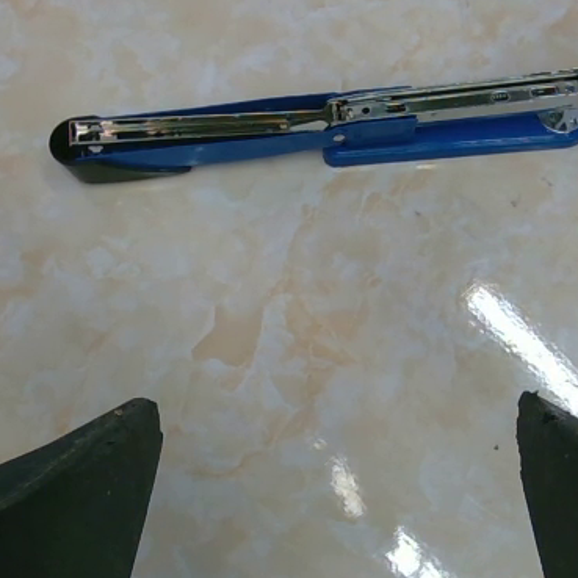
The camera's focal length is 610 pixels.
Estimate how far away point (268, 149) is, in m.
0.319
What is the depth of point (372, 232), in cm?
32.7
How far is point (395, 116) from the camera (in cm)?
31.2
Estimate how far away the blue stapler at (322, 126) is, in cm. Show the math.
Actual size: about 3.4 cm
Edges: (320, 94), (326, 162)
Size in pixels = sqrt((326 - 320)^2 + (162 - 94)^2) = 68 px
Depth = focal length * actual size / size in pixels = 610 * 3.4 / 68 = 30.5 cm
